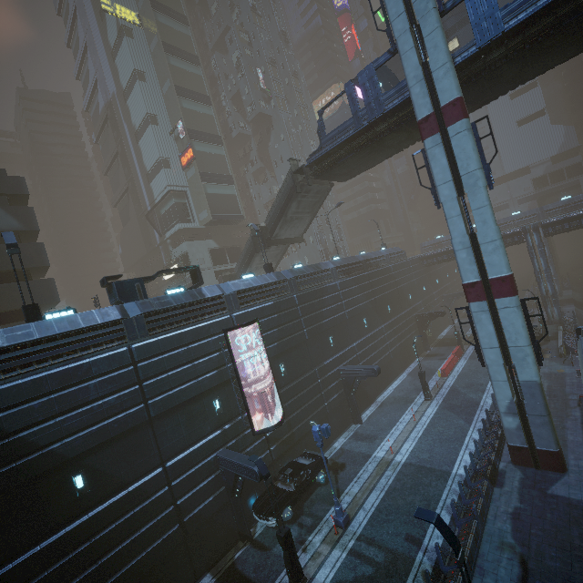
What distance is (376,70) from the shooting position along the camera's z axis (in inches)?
758

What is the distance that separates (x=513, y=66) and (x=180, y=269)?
21724mm

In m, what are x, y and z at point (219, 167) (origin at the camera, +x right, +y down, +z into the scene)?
(-10.35, -17.77, 41.66)

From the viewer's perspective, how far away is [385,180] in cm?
7575

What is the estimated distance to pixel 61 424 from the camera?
38.4 feet

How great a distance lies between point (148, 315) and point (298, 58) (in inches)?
3389

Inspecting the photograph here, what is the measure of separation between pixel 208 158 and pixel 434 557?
44642 mm

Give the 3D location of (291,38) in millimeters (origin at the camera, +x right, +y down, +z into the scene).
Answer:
(117, -65093, 75062)

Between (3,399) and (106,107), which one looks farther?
(106,107)

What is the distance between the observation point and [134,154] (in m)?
43.0

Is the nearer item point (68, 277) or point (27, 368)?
point (27, 368)

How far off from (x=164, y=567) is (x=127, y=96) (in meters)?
52.4

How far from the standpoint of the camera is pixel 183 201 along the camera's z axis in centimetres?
4022

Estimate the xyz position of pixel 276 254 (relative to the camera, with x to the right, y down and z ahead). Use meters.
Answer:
(-1.63, -3.99, 31.53)

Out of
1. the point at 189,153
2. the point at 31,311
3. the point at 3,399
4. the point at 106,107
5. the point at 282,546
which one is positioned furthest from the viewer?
the point at 106,107

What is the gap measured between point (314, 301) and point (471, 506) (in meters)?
15.6

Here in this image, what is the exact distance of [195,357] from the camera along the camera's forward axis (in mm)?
16109

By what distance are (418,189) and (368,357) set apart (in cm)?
6453

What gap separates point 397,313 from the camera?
114 ft

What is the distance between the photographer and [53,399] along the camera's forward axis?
460 inches

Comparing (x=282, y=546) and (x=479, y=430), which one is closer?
(x=282, y=546)

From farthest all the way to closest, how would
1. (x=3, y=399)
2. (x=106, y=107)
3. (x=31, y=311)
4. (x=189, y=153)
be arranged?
(x=106, y=107) → (x=189, y=153) → (x=31, y=311) → (x=3, y=399)

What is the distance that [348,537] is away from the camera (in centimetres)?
1424
